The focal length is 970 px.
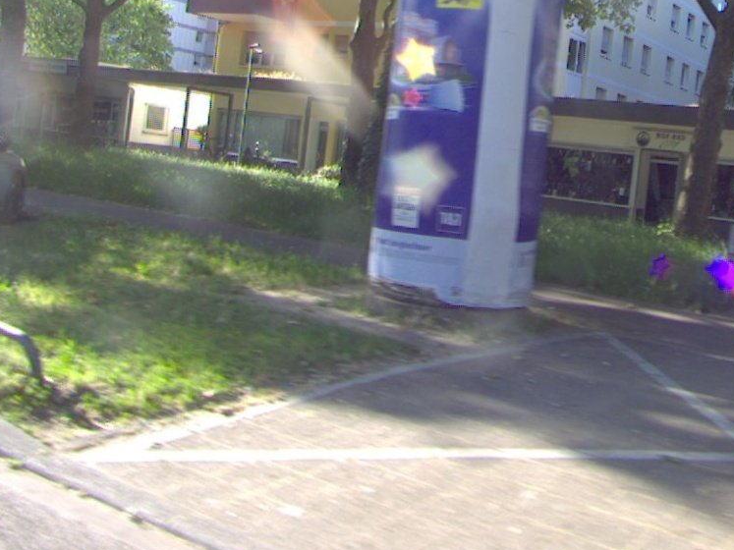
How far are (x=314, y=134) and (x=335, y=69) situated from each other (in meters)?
2.77

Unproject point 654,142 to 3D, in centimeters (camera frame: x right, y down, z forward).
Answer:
(860, -378, 2788)

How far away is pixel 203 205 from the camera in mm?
16561

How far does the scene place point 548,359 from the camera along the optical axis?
285 inches

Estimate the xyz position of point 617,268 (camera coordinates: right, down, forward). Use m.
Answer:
(3.18, -0.07, 12.02)

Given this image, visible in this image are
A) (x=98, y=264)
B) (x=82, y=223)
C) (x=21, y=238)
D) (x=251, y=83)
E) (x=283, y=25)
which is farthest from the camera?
(x=283, y=25)

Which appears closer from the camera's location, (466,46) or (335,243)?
(466,46)

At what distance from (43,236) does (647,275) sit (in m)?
7.02

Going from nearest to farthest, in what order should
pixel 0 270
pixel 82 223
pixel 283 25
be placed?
pixel 0 270, pixel 82 223, pixel 283 25

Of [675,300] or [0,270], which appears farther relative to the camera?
[675,300]

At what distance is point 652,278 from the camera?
11.2 metres

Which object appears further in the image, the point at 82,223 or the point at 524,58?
the point at 82,223

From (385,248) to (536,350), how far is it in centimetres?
162

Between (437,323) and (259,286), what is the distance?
6.70 ft

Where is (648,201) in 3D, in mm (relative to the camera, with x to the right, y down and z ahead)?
(9228, -2266, 30901)

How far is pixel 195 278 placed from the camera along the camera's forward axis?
31.9ft

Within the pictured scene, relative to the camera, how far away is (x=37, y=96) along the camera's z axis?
156ft

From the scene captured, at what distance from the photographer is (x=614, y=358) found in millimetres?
7494

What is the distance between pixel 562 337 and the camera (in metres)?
8.19

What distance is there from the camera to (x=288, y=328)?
7.41 m

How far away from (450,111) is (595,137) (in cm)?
2245

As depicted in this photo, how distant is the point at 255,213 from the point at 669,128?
594 inches

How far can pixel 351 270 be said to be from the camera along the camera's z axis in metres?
11.3
